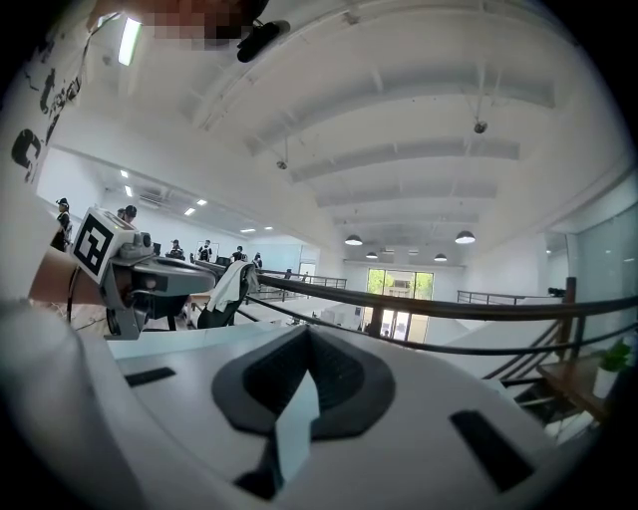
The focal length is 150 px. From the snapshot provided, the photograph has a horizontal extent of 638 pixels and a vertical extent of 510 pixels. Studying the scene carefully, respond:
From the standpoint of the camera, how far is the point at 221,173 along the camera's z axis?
264.3 cm

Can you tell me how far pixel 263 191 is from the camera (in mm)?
3566

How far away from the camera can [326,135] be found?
8.703ft

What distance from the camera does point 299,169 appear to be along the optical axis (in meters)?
3.964

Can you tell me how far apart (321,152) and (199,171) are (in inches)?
104.82

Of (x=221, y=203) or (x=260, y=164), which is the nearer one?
(x=221, y=203)

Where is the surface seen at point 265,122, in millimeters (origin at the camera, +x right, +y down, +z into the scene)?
(-884, -2568, 2307)

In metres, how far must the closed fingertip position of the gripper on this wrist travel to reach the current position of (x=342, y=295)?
0.778

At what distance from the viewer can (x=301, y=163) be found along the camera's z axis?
361.6cm

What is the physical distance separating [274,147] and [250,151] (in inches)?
25.69

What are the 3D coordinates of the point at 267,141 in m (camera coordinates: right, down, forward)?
(-0.930, -2.397, 2.723)

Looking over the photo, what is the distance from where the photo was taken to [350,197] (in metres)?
4.746

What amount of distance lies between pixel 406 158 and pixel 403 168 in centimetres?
47.3

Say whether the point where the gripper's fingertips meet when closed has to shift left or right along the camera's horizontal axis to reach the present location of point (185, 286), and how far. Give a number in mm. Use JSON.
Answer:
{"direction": "left", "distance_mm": 140}

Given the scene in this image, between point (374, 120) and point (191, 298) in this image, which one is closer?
point (191, 298)

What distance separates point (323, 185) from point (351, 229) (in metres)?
2.633

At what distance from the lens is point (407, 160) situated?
2.831 metres

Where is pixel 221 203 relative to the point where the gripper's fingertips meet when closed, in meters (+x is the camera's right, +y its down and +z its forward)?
(-1.835, -1.085, 2.653)

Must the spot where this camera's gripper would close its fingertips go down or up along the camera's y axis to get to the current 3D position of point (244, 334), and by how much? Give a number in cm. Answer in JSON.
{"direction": "down", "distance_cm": 34.7}

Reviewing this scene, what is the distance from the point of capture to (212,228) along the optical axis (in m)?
4.990

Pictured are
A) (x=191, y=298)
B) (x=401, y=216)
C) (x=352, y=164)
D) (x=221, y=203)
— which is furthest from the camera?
(x=401, y=216)

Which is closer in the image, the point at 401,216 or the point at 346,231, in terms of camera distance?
the point at 401,216

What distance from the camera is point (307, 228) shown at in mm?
5128

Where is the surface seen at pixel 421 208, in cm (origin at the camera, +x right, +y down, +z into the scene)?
(358.0, -146.6, 415.3)

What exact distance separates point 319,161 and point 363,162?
1095mm

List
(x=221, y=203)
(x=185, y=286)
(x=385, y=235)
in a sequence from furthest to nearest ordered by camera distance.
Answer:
(x=385, y=235) → (x=221, y=203) → (x=185, y=286)

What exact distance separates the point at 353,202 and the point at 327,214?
148.5 centimetres
